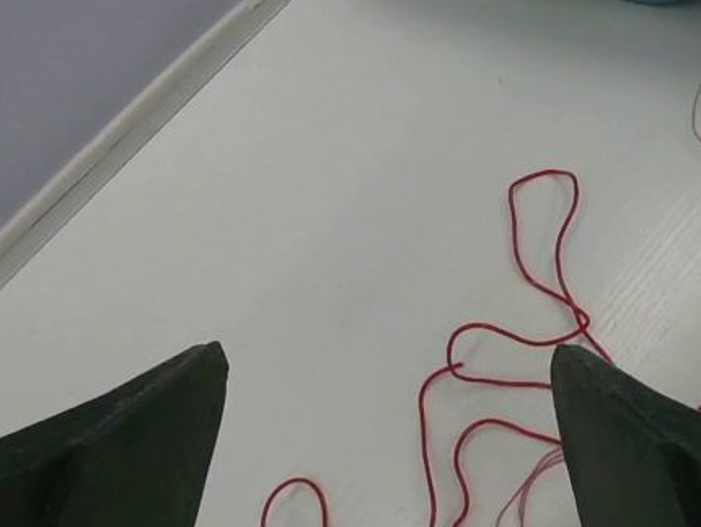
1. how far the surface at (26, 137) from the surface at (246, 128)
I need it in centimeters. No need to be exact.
16cm
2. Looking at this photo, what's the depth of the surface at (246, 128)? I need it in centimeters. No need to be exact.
49cm
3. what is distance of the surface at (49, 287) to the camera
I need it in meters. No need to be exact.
0.48m
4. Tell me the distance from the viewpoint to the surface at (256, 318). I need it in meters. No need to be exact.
0.42m
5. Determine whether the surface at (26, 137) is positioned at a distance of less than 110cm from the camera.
yes
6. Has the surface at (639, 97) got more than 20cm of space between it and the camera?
yes
